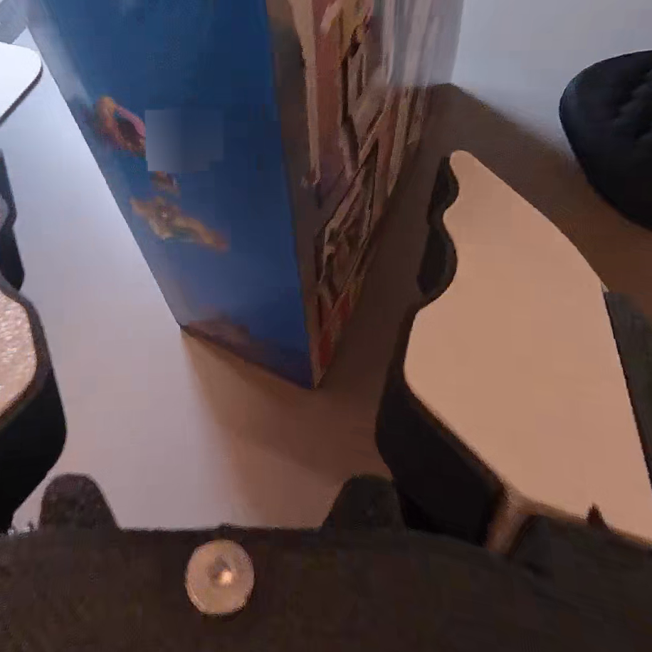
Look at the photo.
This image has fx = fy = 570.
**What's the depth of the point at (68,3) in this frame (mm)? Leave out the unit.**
107

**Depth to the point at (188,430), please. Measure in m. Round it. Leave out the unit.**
0.27

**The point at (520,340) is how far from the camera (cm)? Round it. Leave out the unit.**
9

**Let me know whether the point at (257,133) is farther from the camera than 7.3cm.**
Yes.

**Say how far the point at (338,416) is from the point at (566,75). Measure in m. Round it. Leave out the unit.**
0.26

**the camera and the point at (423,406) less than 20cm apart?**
Yes.

